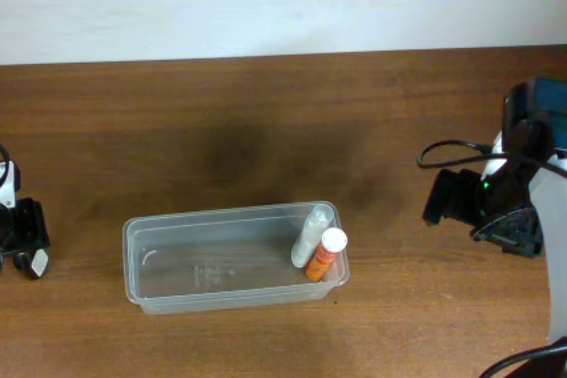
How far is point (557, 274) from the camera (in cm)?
50.3
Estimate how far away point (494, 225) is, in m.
0.70
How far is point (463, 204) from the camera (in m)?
0.71
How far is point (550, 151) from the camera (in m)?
0.53
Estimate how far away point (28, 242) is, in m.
0.79
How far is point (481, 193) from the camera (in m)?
0.69
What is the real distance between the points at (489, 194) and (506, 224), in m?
0.05
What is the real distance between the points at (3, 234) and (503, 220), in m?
0.59
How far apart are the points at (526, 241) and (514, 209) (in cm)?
7.2
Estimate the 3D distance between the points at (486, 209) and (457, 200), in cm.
4.0
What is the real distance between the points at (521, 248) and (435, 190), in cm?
11.6
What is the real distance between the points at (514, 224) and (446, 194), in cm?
8.2
